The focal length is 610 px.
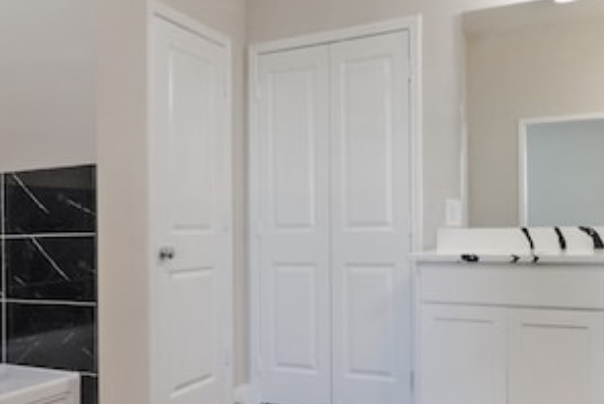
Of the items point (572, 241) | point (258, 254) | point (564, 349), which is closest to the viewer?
point (564, 349)

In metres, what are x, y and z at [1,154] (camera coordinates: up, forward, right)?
(0.20, 2.67, -1.32)

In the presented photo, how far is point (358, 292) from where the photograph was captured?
3.08 m

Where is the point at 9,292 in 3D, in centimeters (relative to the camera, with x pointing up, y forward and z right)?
(-39, 258, -125)

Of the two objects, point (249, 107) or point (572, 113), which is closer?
point (572, 113)

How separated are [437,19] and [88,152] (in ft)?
5.73

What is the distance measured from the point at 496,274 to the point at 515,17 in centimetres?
125

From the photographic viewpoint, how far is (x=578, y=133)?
266 centimetres

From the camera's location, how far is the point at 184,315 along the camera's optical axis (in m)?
2.86

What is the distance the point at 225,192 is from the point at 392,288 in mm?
996

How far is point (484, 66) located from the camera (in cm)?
288

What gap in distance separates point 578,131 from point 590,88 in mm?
186

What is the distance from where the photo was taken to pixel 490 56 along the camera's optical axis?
2872 millimetres

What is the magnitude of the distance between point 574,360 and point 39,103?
7.58 feet

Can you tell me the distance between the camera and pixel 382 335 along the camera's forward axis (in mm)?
3019

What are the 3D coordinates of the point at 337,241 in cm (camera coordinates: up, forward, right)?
(-21, 314, 18)

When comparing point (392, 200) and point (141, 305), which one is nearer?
point (141, 305)

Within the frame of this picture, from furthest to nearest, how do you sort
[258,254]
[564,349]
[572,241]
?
[258,254]
[572,241]
[564,349]

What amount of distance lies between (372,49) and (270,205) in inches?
37.8

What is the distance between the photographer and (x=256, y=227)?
3334 millimetres

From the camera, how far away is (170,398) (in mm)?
2716

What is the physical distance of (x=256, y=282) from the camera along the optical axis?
10.9 feet

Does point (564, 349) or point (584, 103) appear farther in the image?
point (584, 103)
